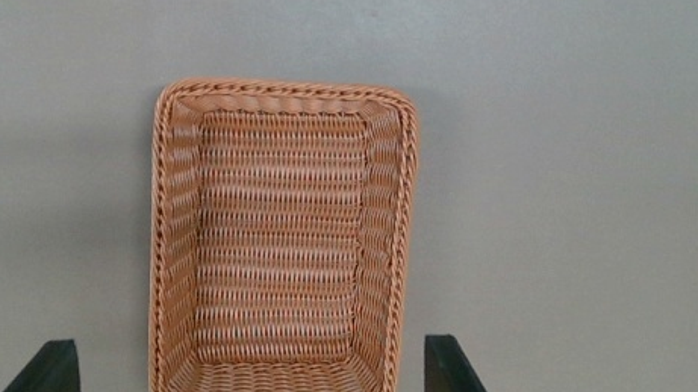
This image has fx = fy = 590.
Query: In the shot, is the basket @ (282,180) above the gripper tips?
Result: Yes.
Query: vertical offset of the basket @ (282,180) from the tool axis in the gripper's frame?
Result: Move 1.5 inches down.
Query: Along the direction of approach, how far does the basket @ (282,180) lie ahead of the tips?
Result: Close to 17.2 inches.
